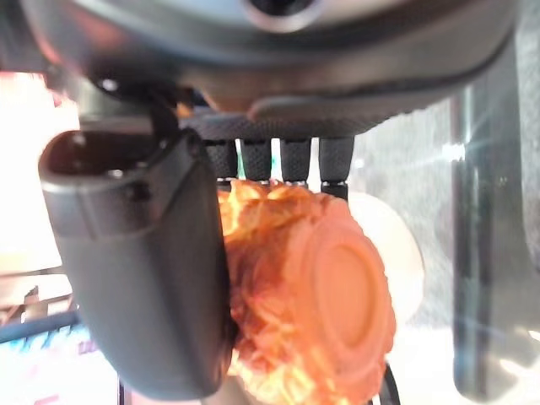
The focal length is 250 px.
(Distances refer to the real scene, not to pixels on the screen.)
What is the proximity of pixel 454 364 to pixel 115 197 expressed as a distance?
35.6 centimetres

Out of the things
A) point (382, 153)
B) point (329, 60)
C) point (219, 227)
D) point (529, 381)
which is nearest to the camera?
point (329, 60)

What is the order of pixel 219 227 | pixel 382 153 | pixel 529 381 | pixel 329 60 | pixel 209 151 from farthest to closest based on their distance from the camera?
pixel 382 153 > pixel 529 381 > pixel 209 151 > pixel 219 227 > pixel 329 60

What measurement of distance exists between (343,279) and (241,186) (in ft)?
0.17

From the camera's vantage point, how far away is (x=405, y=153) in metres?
0.29

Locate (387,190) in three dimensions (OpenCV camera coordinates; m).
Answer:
(0.147, -0.025, 0.316)

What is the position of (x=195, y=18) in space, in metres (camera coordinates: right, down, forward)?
(-0.010, -0.027, 0.036)

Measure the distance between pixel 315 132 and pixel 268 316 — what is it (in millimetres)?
65

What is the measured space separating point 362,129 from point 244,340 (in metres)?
0.08

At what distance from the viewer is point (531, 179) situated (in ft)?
0.66

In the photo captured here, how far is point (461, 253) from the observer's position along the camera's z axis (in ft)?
0.81

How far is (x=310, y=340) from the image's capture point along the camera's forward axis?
7.5 centimetres

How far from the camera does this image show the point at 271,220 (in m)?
0.09

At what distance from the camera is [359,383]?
0.281 ft

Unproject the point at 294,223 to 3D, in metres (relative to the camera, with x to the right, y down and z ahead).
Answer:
(0.009, 0.004, 0.084)

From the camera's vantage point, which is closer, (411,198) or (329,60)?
(329,60)

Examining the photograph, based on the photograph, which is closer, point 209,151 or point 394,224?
point 209,151

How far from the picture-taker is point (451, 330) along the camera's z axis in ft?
0.86

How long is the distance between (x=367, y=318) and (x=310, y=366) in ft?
0.10

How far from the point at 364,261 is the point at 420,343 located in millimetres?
279

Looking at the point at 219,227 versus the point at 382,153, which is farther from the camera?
the point at 382,153

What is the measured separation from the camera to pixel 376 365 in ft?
0.31

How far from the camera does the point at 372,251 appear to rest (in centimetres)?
10.2
